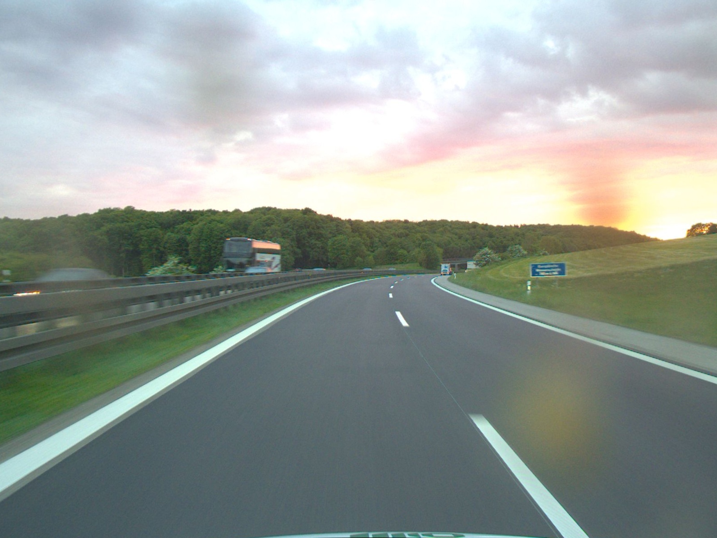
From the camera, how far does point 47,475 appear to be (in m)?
5.33

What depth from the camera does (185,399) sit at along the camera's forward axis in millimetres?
8346

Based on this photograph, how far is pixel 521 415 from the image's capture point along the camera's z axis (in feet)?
24.9

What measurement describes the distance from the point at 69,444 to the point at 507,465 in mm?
3652

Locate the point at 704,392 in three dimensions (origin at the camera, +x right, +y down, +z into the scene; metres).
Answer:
(4.38, 1.48, 9.09)

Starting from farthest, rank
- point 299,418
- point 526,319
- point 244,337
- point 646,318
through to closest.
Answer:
point 526,319 → point 646,318 → point 244,337 → point 299,418

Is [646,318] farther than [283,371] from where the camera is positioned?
Yes

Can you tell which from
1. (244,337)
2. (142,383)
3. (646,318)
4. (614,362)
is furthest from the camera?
(646,318)

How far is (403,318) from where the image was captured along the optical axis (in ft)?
69.7

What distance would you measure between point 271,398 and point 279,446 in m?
2.32

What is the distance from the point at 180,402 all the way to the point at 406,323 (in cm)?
1219

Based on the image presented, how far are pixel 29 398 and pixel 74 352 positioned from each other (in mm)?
2728

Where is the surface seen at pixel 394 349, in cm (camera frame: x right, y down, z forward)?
(68, 143, 1347)

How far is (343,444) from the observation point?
20.4 feet

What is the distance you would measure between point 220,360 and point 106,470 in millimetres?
6301

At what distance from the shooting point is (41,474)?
5380 mm

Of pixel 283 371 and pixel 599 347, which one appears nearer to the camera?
pixel 283 371

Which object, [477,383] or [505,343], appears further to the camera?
[505,343]

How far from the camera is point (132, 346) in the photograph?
1218 centimetres

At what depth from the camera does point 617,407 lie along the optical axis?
8.05 m

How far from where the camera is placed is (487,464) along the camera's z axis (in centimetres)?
575

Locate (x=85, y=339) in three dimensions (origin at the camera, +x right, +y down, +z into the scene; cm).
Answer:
(-357, 88, 954)

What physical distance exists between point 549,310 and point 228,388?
19.1 meters
